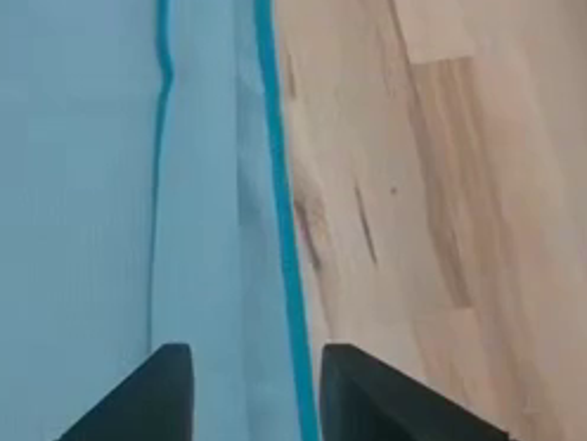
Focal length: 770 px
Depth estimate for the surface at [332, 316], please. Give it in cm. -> 26.9
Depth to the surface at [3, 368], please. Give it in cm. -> 24.6
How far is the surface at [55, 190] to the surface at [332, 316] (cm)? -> 10.6
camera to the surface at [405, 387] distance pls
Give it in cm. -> 9.2
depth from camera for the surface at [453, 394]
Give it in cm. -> 27.1
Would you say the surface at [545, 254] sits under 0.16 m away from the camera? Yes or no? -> No
